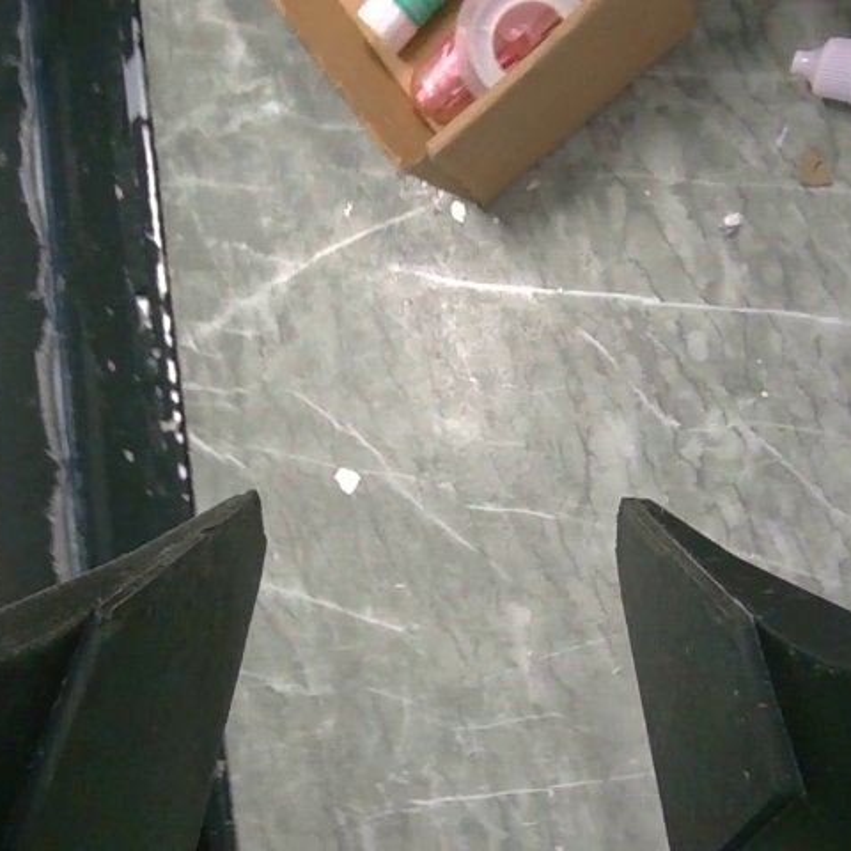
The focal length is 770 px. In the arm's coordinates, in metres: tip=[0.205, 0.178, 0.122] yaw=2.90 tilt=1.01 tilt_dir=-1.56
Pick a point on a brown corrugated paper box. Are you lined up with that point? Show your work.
Brown corrugated paper box: pixel (474, 155)
Where the gripper would land, going straight down: (583, 509)
Error right in the image ~ -0.024 m
Error up in the image ~ 0.109 m
Image right, in the arm's axes = (cos(yaw), sin(yaw)) = (cos(2.90), sin(2.90)) = (-0.971, 0.239)
Image up, in the arm's axes = (-sin(yaw), cos(yaw)) = (-0.239, -0.971)
Move = error right * image right + error up * image up = -0.024 * (-0.971, 0.239) + 0.109 * (-0.239, -0.971) = (-0.003, -0.112) m
Goal = tip + move = (0.205, 0.178) + (-0.003, -0.112) = (0.202, 0.066) m
Length of the move = sqrt((-0.003)**2 + (-0.112)**2) = 0.112 m
Lined up (within 0.02 m)? 0.112 >= 0.02, so no
